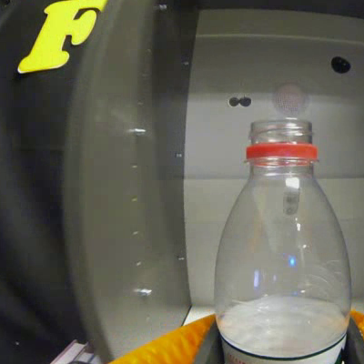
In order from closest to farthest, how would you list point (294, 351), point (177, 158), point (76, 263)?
point (294, 351) → point (76, 263) → point (177, 158)

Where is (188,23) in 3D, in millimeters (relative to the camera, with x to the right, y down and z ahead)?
(-10, -294, 420)

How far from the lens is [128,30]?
215 millimetres

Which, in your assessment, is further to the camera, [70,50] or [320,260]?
[70,50]

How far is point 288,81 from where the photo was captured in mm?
438

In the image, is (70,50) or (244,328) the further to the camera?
(70,50)

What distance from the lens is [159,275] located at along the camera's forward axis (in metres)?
0.309

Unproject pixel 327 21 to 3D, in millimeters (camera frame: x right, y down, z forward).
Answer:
(253, -363, 435)

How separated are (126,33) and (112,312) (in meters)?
0.240

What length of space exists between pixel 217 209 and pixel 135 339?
263mm

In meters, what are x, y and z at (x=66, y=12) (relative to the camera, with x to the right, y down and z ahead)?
(-0.428, -0.576, 0.727)

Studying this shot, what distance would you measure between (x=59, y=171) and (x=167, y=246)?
0.441 m

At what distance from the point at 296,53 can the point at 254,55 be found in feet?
0.245

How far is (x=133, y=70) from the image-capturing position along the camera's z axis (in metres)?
0.240

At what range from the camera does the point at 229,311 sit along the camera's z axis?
10.4 centimetres

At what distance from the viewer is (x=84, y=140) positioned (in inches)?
6.87

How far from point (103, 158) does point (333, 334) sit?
0.589ft

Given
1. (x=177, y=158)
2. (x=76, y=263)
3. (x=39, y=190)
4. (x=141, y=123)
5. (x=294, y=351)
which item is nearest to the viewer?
(x=294, y=351)

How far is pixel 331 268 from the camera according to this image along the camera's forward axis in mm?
93

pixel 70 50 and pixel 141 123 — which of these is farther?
pixel 70 50

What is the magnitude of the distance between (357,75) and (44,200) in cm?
74.5

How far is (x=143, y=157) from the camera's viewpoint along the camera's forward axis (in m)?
0.282

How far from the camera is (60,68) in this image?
2.302ft
